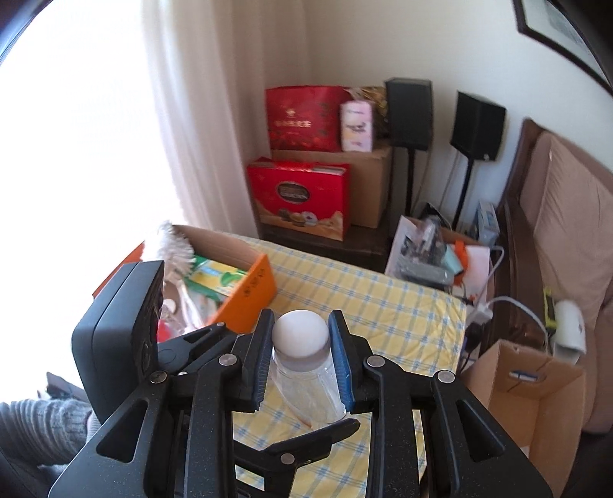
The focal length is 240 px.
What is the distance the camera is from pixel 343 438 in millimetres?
100

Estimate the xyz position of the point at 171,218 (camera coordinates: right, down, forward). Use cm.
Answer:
(-32.8, -9.0, 53.2)

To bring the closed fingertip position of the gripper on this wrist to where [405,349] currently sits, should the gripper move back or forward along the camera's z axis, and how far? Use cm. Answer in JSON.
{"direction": "forward", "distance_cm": 17.2}

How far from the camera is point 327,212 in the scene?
0.704m

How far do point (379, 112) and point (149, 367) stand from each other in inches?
33.75

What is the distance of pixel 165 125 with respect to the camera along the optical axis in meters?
0.382

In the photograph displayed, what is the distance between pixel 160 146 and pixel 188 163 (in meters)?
0.114

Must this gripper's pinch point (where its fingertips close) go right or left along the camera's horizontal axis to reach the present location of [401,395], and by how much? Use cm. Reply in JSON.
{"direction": "right", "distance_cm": 2.9}

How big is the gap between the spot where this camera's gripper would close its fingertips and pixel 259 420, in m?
0.221

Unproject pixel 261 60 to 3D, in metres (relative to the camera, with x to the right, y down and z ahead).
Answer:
(-0.119, -0.584, 0.527)

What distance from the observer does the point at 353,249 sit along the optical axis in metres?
0.728

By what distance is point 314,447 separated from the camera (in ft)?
0.297

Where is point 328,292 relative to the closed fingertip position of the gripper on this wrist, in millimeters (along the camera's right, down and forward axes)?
(47, 28, 267)

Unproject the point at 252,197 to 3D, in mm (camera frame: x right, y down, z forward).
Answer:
(-165, -195, 787)

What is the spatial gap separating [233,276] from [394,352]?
274 millimetres

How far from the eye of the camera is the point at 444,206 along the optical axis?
894mm

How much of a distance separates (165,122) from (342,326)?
1.698ft

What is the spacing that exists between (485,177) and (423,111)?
0.476 metres

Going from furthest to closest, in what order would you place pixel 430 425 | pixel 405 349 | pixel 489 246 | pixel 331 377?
pixel 489 246, pixel 405 349, pixel 331 377, pixel 430 425

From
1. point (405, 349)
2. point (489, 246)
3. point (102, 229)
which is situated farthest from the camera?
point (489, 246)

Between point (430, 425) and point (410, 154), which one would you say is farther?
point (410, 154)

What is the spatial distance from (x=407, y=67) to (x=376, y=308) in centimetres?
87.7

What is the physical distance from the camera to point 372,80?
0.711 metres

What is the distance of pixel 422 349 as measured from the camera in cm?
29.5

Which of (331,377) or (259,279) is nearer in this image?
(331,377)

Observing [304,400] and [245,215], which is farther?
[245,215]

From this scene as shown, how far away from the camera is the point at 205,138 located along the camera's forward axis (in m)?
0.514
